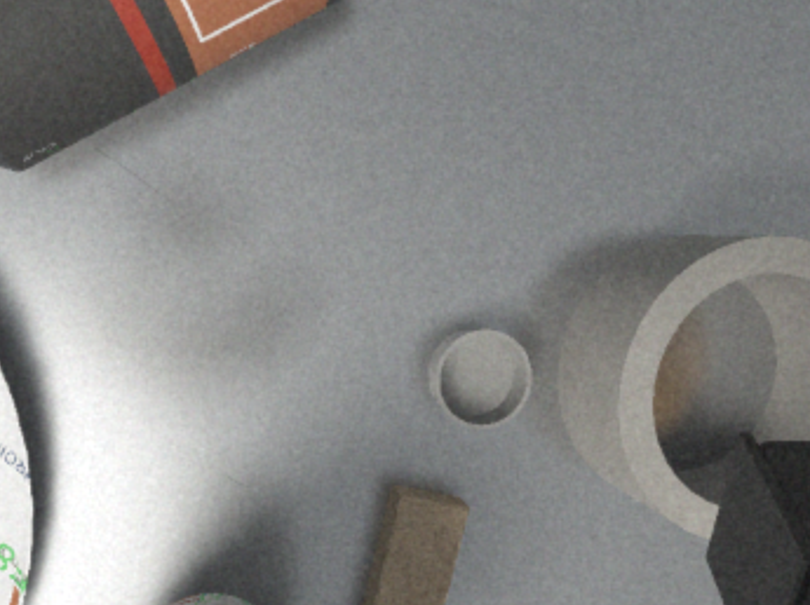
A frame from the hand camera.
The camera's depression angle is 76 deg.
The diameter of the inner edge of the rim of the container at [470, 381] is 30 millimetres.
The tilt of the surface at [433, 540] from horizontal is 0 deg.
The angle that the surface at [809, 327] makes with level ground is 90 deg.
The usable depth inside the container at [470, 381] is 11 millimetres.
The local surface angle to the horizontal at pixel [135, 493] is 0 deg.
